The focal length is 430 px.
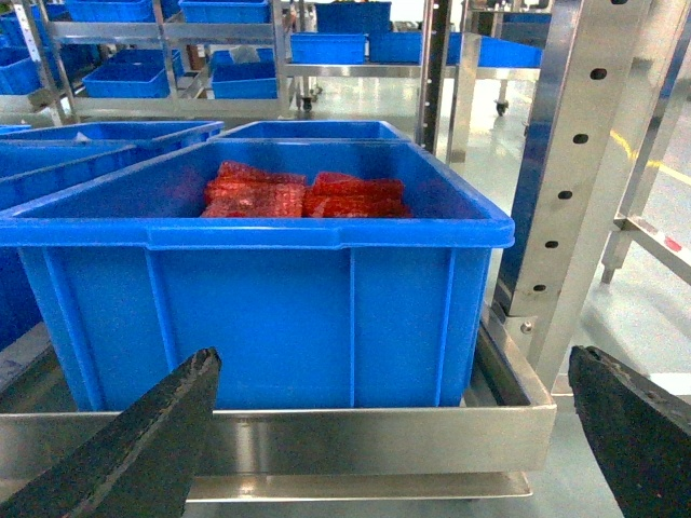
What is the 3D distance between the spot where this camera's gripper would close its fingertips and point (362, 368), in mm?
230

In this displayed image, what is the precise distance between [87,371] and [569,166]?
0.414 meters

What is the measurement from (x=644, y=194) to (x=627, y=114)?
824 millimetres

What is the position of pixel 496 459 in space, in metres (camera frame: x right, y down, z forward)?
(0.112, 0.147, 0.337)

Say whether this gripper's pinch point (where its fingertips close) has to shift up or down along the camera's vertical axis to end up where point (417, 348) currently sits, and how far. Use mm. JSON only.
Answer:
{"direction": "down", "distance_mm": 34}

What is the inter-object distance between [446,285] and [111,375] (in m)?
0.254

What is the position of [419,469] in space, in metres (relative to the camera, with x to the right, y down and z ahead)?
(0.052, 0.156, 0.337)

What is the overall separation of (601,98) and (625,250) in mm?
951

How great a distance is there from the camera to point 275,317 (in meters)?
0.302

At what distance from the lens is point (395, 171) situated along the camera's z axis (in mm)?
709

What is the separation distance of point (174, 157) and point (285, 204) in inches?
5.93

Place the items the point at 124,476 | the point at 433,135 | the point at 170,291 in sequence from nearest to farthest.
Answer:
the point at 124,476 < the point at 170,291 < the point at 433,135

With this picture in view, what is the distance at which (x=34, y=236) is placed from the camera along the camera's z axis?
0.879 feet

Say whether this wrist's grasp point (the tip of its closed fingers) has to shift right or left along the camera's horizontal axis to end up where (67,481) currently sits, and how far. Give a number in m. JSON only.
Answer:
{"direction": "left", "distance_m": 0.049}

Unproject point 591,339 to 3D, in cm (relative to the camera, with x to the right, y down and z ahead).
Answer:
(50.8, 14.8, 92.2)

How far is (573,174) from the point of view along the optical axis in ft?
1.222

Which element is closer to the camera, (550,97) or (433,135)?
(550,97)

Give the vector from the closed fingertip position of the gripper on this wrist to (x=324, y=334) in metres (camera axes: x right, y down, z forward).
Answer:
(-0.029, 0.023, 0.208)

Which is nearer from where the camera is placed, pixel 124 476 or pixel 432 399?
pixel 124 476

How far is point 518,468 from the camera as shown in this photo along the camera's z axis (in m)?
0.346

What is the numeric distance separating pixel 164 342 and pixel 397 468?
19.8cm

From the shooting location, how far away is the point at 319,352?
31.7 centimetres

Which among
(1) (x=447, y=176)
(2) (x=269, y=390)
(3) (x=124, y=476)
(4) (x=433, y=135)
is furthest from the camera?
(4) (x=433, y=135)

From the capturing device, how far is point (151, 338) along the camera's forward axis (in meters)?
0.308

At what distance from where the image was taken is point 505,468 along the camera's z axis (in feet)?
1.128

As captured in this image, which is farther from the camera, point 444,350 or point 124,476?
point 444,350

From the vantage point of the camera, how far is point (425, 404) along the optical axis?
0.344 meters
